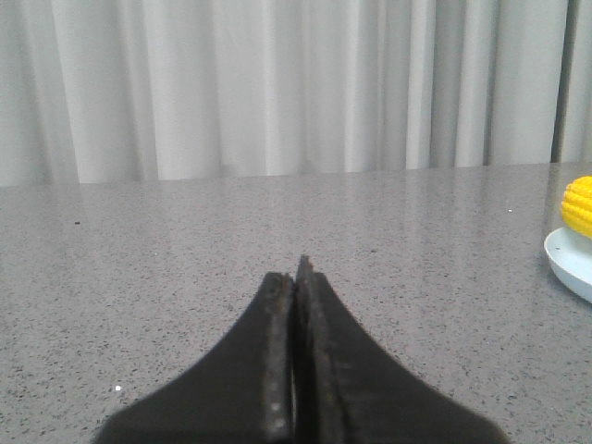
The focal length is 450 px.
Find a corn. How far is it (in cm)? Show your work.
Position in the image: (576, 205)
Edge pixels: (576, 179), (576, 230)
Span in pixels = 230 - 179 = 51 px
True span ≈ 4.6 cm
Distance from the camera = focal length × true span / span in pixels = 450 × 4.6 / 51 = 40.6 cm
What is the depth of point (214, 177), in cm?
77.1
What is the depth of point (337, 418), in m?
0.063
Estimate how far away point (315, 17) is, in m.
0.710
